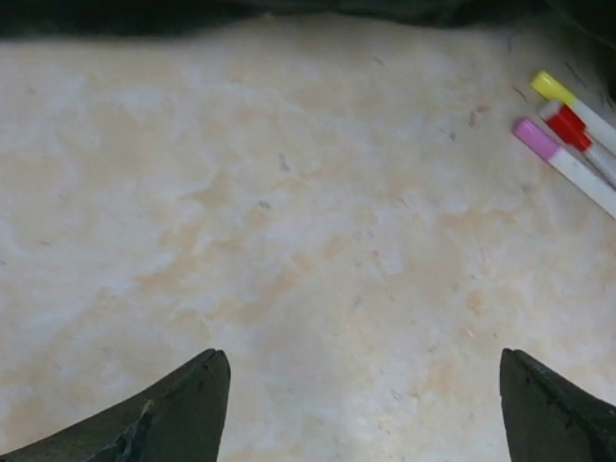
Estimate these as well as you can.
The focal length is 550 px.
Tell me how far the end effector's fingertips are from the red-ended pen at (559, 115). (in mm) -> The gap is 271 mm.
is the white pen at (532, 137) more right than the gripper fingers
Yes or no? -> yes
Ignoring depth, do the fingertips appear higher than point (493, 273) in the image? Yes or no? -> No.
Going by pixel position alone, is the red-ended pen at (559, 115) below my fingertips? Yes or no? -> No.
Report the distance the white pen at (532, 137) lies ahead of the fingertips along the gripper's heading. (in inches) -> Around 8.5 in to go.
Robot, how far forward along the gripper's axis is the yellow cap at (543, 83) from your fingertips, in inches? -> 9.9 in or so.
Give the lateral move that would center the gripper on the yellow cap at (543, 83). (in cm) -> Maybe 11.6 cm right.
